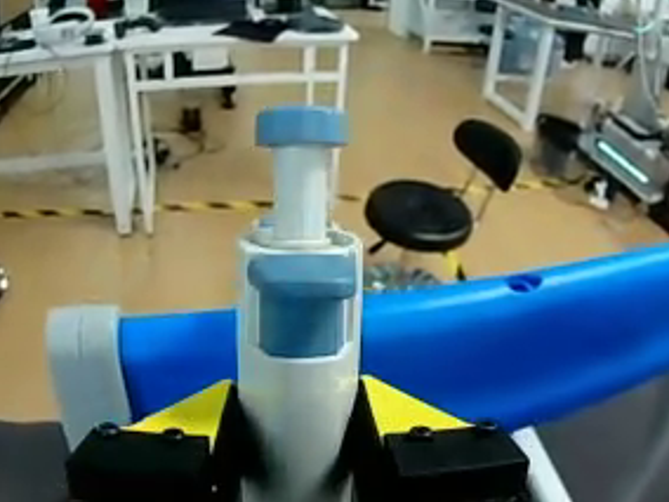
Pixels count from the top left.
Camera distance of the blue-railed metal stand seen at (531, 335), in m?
0.167 meters
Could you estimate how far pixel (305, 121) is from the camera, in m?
0.090 meters
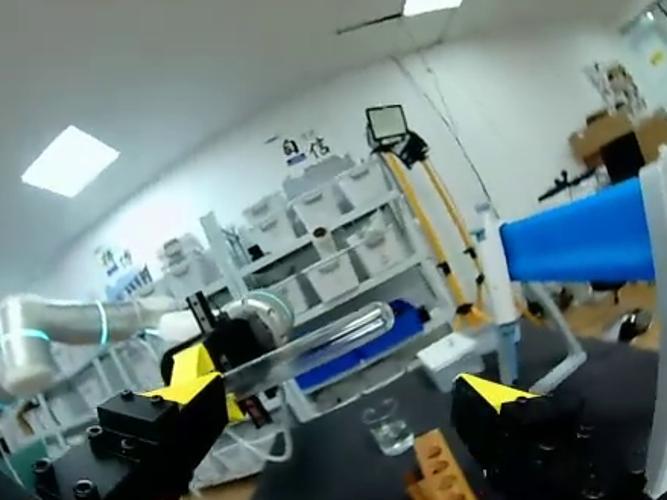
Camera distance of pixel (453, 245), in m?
2.416 meters
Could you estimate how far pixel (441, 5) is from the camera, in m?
1.997 meters
